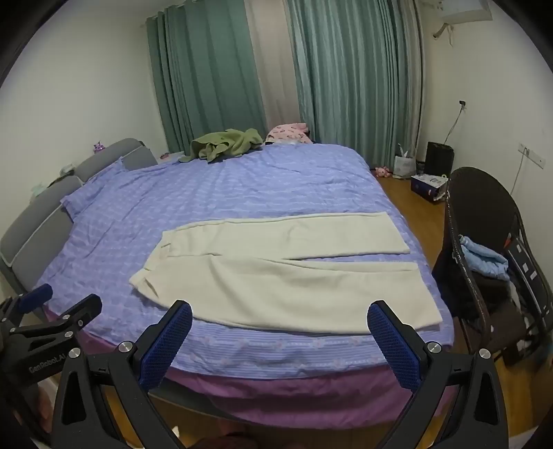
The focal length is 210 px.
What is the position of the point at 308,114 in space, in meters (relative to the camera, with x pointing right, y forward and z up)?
(0.316, 2.091, 1.389)

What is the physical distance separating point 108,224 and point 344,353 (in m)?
1.27

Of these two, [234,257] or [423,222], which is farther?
[423,222]

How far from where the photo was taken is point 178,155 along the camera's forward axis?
7.584 feet

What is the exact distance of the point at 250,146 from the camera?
1.57 meters

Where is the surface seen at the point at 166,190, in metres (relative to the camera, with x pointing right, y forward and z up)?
(-0.731, 1.210, 0.310)

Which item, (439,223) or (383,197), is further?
(439,223)

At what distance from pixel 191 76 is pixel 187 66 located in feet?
0.51

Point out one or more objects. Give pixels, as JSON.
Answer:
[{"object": "chair", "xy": [484, 221]}]

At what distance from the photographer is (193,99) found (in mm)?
2054

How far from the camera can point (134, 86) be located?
164.3cm

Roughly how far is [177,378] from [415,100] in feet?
10.22

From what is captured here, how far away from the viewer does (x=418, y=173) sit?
2.22 meters

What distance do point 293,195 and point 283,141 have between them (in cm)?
111.7

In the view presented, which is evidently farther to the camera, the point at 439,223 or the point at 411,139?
the point at 411,139

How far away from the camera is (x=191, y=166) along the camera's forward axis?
5.152 feet

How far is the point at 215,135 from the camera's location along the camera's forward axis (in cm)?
161.8

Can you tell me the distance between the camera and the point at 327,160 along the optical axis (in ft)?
4.38
